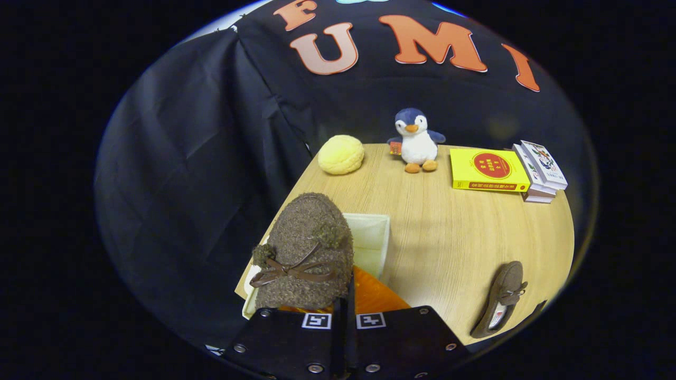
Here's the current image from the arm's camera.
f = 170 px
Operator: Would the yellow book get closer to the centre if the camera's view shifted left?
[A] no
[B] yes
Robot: A
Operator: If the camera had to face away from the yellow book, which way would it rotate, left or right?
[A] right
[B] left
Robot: B
